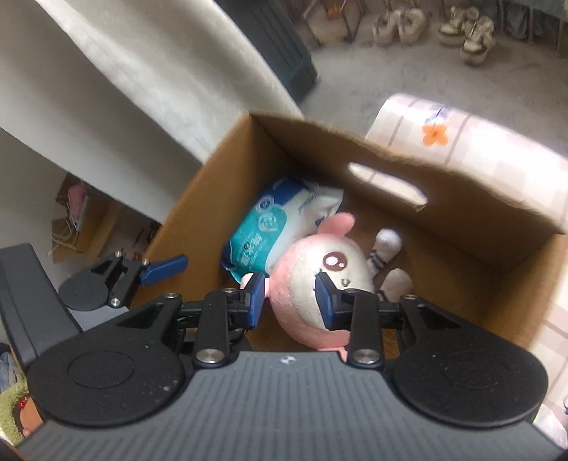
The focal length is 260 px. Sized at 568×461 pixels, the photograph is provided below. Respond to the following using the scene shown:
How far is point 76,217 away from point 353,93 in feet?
3.745

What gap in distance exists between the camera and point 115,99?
1.441 feet

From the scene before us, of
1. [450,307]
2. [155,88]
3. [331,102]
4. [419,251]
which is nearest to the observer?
[450,307]

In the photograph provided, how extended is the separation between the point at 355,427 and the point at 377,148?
192 mm

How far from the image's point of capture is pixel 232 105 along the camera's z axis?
0.601 metres

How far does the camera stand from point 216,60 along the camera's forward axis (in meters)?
0.514

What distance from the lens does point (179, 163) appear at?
631 millimetres

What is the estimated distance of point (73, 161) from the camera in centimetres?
44.7

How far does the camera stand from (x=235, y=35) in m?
0.494

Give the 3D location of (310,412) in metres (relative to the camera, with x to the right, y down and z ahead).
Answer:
(0.004, 0.035, 0.038)

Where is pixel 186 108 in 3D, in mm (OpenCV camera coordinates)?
(-209, -220, 490)

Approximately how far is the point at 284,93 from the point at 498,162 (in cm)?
59.0

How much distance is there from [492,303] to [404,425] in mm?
230

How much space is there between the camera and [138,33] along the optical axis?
1.210 feet

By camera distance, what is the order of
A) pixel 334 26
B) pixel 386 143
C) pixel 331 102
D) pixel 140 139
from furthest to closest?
pixel 334 26
pixel 331 102
pixel 140 139
pixel 386 143

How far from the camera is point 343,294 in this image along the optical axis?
100 millimetres

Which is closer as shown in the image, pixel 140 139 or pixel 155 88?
pixel 155 88

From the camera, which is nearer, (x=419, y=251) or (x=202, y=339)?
(x=202, y=339)

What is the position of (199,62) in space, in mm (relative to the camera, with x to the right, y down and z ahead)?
(-196, -339, 496)

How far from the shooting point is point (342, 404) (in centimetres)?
4.0

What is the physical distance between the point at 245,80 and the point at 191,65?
14.5 centimetres

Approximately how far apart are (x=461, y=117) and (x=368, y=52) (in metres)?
0.914

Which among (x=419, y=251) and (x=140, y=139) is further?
(x=140, y=139)
